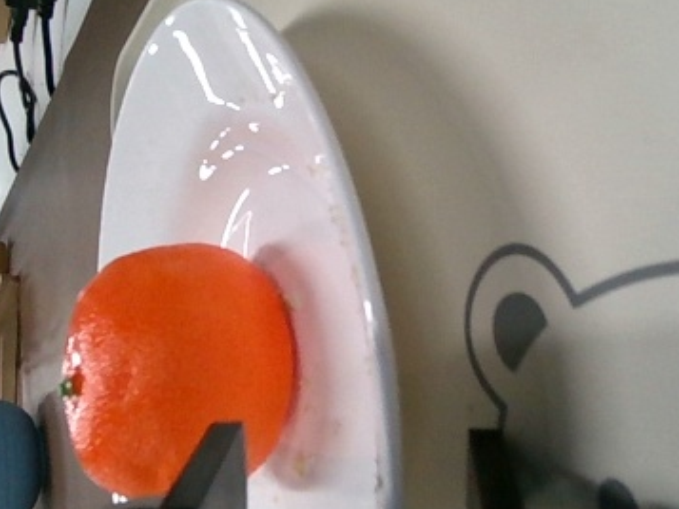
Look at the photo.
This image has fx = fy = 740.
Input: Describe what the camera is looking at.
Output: An orange citrus fruit sits in a shiny white dish, which rests on a cream surface with a dark line drawing of an animal-like ear. Dark gripper fingers show at the bottom edge, and black cables are visible at the top left. The view appears rotated sideways.
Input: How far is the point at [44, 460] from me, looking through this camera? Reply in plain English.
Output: Seen from the camera, the point at [44, 460] lies at a depth of 717 millimetres.
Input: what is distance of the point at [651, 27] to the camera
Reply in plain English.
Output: The photo places the point at [651, 27] at a depth of 116 millimetres.
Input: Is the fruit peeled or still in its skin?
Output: It's still in its skin on the side we can see.
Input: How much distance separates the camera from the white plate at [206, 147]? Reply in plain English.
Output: The white plate at [206, 147] appears at a camera distance of 253 millimetres.
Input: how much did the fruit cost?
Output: Can't tell the price from a photo.
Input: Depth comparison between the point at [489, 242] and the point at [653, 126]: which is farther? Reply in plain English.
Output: Depth comparison of the point at [489, 242] and the point at [653, 126]: the farther is the point at [489, 242].
